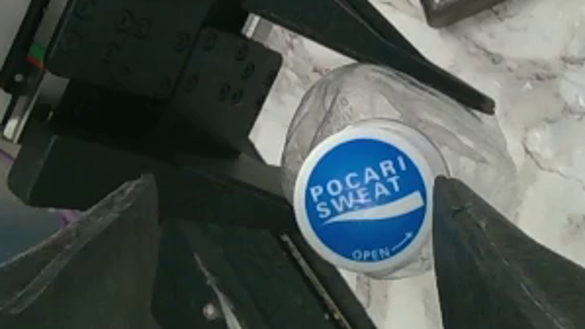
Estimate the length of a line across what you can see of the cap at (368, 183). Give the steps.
Physical size ≈ 3.0 cm
Endpoints: (349, 270), (383, 121)
Apparent size = √((383 − 349)² + (270 − 121)²) = 153 px
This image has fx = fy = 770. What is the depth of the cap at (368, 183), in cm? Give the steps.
Distance = focal length × physical size ÷ apparent size = 770 × 3.0 ÷ 153 = 15.1 cm
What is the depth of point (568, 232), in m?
0.43
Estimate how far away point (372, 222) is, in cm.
14.8
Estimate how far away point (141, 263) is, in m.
0.13
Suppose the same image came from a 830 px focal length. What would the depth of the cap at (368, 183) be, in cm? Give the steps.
Distance = focal length × physical size ÷ apparent size = 830 × 3.0 ÷ 153 = 16.3 cm
